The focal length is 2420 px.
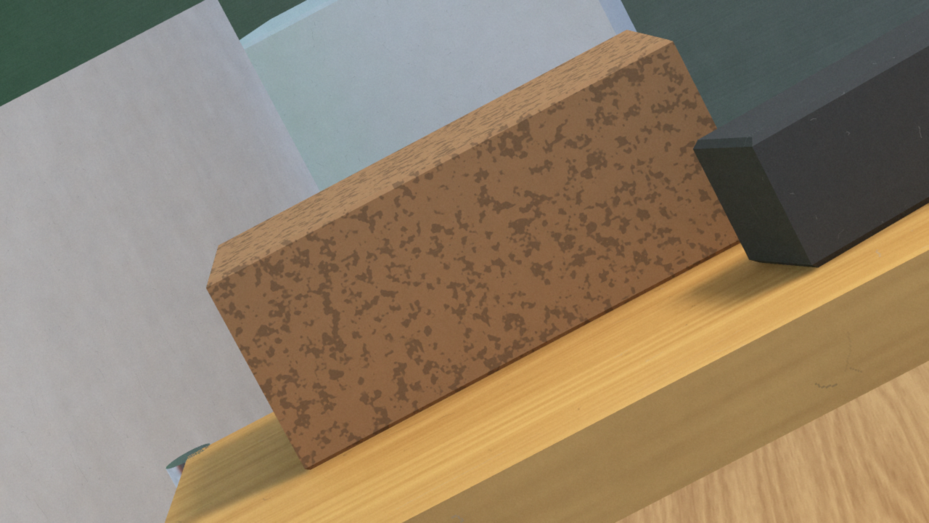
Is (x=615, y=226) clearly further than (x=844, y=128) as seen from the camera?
Yes

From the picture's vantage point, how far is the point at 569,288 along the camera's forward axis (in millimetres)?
448

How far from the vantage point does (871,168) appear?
40.0 centimetres

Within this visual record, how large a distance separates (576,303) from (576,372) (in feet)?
0.113

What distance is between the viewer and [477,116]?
0.483 m

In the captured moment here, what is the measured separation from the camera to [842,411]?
1153 mm

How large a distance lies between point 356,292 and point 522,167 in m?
0.038

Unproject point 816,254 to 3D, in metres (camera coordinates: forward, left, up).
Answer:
(0.398, -0.058, 0.001)

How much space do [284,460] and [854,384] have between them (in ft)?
0.446

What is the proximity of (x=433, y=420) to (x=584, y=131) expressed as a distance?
6.0cm

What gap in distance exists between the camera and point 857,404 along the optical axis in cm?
115.2

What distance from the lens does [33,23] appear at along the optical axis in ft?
14.236

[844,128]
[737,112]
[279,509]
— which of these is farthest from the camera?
[737,112]

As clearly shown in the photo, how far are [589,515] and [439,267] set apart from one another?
3.22 inches

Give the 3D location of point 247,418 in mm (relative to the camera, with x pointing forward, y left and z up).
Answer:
(1584, 142, -103)

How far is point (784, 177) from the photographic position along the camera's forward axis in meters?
0.396

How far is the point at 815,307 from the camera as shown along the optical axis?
375 millimetres

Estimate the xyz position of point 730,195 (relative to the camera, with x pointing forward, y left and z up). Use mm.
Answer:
(417, -46, 11)

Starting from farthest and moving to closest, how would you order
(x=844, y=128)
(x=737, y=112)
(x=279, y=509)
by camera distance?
1. (x=737, y=112)
2. (x=279, y=509)
3. (x=844, y=128)

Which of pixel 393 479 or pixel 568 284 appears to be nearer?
pixel 393 479

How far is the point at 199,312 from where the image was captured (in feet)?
5.239

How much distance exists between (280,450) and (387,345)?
48 millimetres
